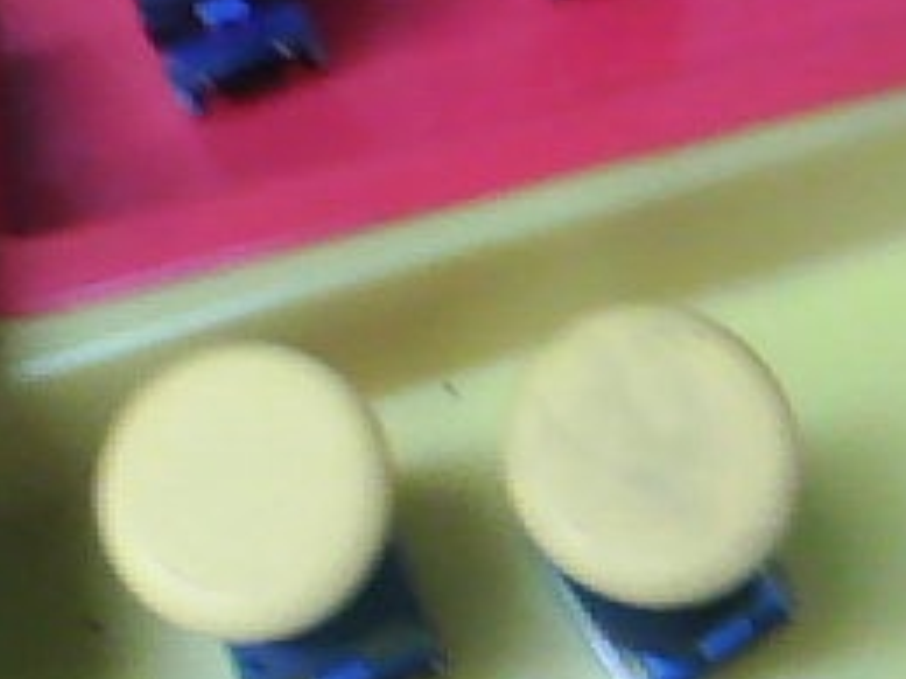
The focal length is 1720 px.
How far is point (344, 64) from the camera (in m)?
0.34
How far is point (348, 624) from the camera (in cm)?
24.5
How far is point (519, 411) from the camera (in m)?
0.22
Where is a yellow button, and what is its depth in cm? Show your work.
Position in the image: (655, 439)
Edges: (650, 309), (650, 607)
Span in the image = 607 − 309 = 298 px
Actual span ≈ 3.7 cm
Distance = focal length × actual span / span in the image = 1720 × 3.7 / 298 = 21.4 cm
